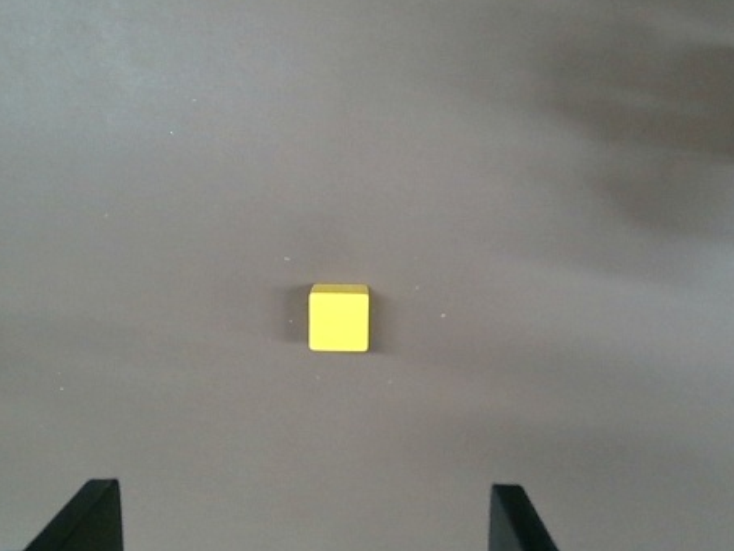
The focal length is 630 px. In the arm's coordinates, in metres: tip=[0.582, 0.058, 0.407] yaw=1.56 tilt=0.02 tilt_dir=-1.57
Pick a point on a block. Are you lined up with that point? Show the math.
Block: pixel (338, 319)
Spot straight below the gripper: (344, 289)
Gap right in the picture ≈ -0.005 m
Gap up in the picture ≈ -0.023 m
Picture right, in the arm's axes = (cos(yaw), sin(yaw)) = (cos(1.56), sin(1.56)) = (0.011, 1.000)
Picture up, in the arm's axes = (-sin(yaw), cos(yaw)) = (-1.000, 0.011)
Move = gap right * picture right + gap up * picture up = -0.005 * (0.011, 1.000) + (-0.023) * (-1.000, 0.011) = (0.023, -0.005) m
Target = tip + move = (0.582, 0.058) + (0.023, -0.005) = (0.605, 0.053) m
Distance to move = sqrt(0.023^2 + (-0.005)^2) = 0.024 m
Lined up (within 0.02 m)? 0.024 >= 0.02, so no
